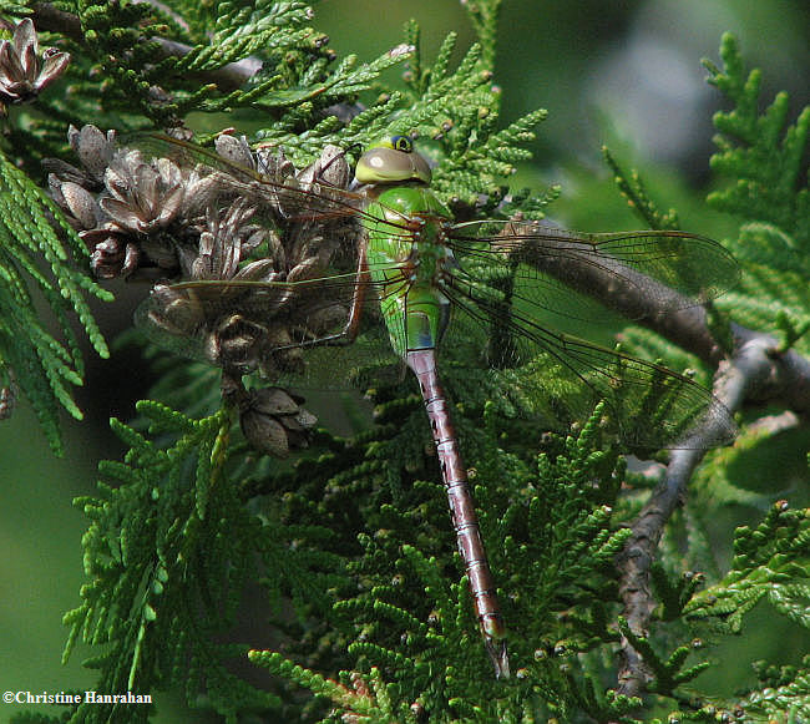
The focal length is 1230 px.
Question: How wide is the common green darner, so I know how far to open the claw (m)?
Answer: 0.089 metres

